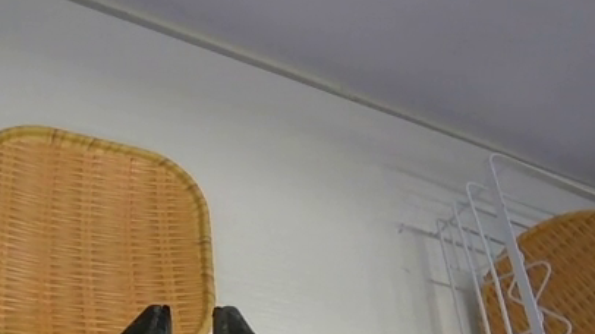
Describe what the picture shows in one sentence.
A flat woven tan piece with rounded corners lies on a white surface at the left, and another woven piece is at a white wire rack on the right.
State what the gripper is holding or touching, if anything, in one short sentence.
The dark gripper tips are by the edge of a woven tan plate, but it isn't clear whether they are touching it.
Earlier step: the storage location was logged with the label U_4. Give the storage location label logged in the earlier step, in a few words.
U_4
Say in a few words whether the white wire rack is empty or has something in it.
Has something in it
How far the fingers are from the loose tan plate at pixel 79,245? Roughly is fine. Reply in plain English.
Distance from the claw tips to the loose tan plate at pixel 79,245 is estimated at 283 mm.
